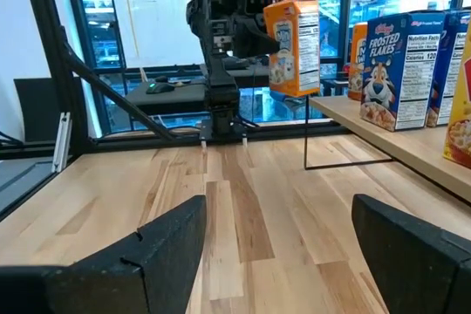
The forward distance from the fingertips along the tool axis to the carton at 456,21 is 22 centimetres.
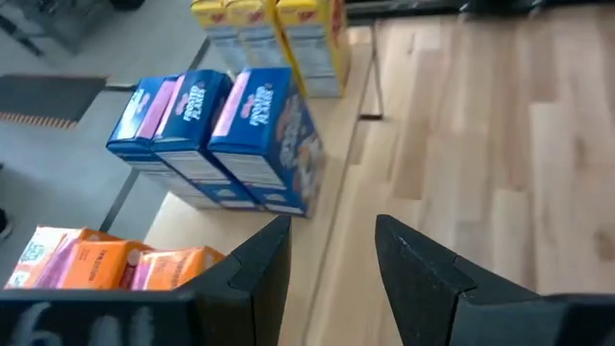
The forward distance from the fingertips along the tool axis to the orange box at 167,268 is 4 centimetres.
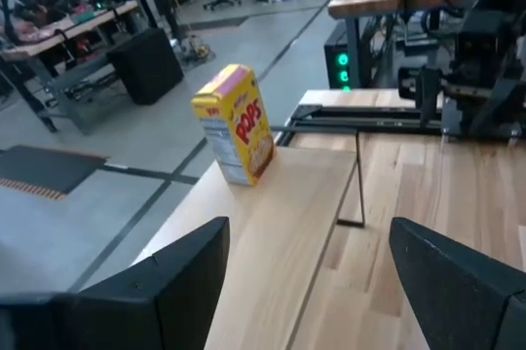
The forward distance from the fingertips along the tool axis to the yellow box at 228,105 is 24 centimetres.
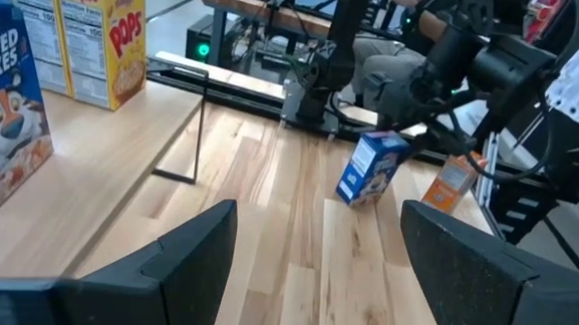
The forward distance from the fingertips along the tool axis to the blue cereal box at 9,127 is 11 centimetres.
